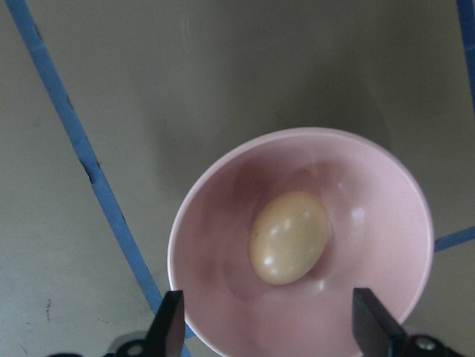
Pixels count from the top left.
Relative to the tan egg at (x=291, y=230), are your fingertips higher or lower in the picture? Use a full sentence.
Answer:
The fingertips are lower in the picture.
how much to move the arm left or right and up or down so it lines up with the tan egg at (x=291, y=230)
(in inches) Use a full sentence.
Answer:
To aim the arm at the tan egg at (x=291, y=230), jog it 0.7 inches to the right and 1.0 inches up.
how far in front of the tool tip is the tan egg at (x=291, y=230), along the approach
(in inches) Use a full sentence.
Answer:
The gripper's remaining advance to be level with the tan egg at (x=291, y=230) is 1.5 inches.
